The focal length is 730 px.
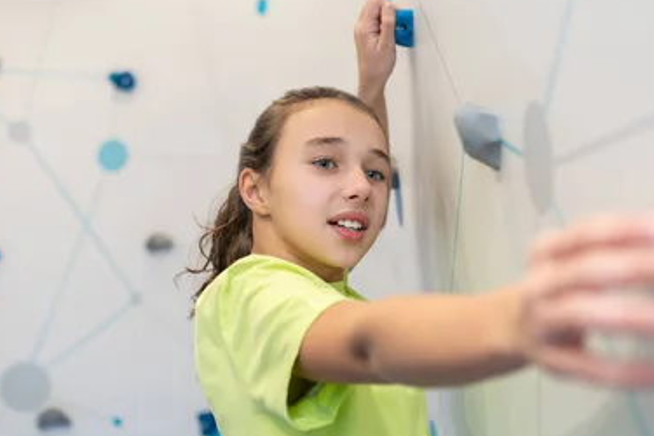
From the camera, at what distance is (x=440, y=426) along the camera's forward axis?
43.6 inches

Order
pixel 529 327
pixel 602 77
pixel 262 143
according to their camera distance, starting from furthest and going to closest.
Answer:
pixel 262 143, pixel 602 77, pixel 529 327

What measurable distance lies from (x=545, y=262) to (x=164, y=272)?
1.15 meters

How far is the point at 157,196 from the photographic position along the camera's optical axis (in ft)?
4.44

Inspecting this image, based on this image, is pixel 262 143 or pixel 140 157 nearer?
pixel 262 143

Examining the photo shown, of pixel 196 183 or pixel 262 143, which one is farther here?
pixel 196 183

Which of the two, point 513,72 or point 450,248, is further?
point 450,248

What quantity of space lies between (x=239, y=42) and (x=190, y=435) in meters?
0.72

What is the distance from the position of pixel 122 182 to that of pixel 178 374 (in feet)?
1.20

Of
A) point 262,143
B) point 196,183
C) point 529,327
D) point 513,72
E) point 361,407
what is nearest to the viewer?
point 529,327

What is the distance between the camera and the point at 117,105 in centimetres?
135

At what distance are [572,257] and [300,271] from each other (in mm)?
392

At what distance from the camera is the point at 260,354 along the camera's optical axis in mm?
543

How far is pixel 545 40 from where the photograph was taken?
0.49m

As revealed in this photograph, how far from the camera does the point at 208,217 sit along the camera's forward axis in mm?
1340

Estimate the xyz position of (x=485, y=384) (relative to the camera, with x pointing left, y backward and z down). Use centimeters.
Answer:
(-17, -75, 17)

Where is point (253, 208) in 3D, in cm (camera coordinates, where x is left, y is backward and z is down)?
(8, -83, -1)

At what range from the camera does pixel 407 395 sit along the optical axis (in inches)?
29.5

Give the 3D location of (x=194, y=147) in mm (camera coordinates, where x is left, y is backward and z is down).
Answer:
(238, -1346, -126)

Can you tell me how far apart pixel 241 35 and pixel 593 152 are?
0.97m

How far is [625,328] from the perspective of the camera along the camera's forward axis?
24cm

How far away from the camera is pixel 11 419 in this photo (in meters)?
1.37

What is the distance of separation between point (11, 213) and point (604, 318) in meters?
1.30
